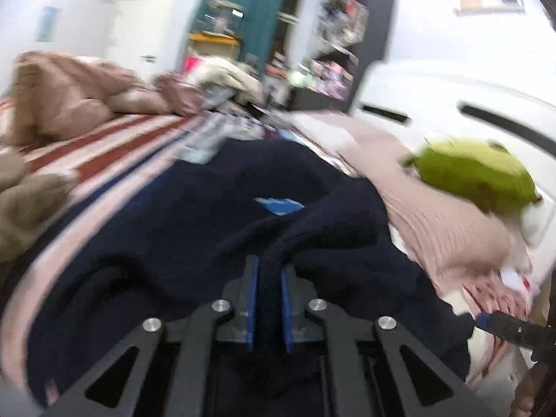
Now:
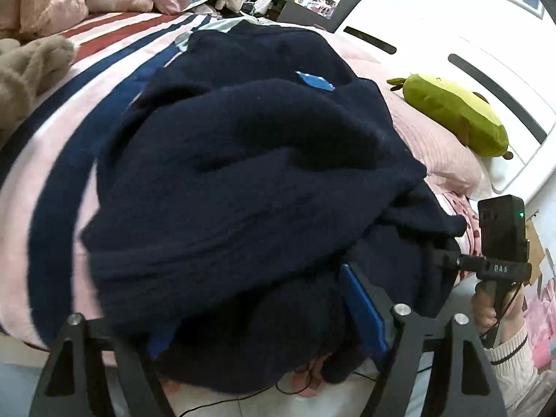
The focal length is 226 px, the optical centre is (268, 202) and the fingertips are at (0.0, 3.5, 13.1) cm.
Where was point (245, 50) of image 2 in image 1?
[207, 187]
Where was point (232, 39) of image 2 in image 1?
[198, 173]
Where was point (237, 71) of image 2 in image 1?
[185, 217]
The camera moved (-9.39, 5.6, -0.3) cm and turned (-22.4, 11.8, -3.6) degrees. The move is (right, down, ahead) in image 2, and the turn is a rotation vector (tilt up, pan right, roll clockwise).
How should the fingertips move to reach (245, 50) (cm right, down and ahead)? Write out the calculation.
Same point in image 1: (207, 187)
Lens distortion: noticeable, but triangulation still works here
Without the rotation = (207, 187) rotated by (22.4, -11.8, 3.6) degrees = (146, 78)
Parallax in x = 146 - 245 = -99 px
Pixels from centre = 146 - 268 = -122 px
Depth = (focal length * move right - pixels from centre * move ahead) / parallax = (226 * (-9.39) - (-122) * (-0.3)) / (-99) = (-2122.14 - 36.6) / (-99) = -2158.74 / (-99) = 21.8 cm
Right of the camera: about -2.6 cm
Down from the camera: about -17.6 cm
From the fingertips = (right, down, depth) - fingertips = (-2.6, -17.6, 21.8) - (0.0, 3.5, 13.1) = (-2.6, -21.1, 8.7) cm
Between the fingers? no
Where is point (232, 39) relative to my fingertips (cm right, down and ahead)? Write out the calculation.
Same point in image 1: (198, 173)
Lens distortion: noticeable, but triangulation still works here
Without the rotation = (198, 173) rotated by (22.4, -11.8, 3.6) degrees = (132, 56)
Parallax in x = 132 - 232 = -100 px
Pixels from centre = 132 - 268 = -136 px
Depth = (focal length * move right - pixels from centre * move ahead) / parallax = (226 * (-9.39) - (-136) * (-0.3)) / (-100) = (-2122.14 - 40.8) / (-100) = -2162.94 / (-100) = 21.6 cm
Right of the camera: about -4.2 cm
Down from the camera: about -19.4 cm
From the fingertips = (right, down, depth) - fingertips = (-4.2, -19.4, 21.6) - (0.0, 3.5, 13.1) = (-4.2, -22.9, 8.5) cm
Between the fingers? no
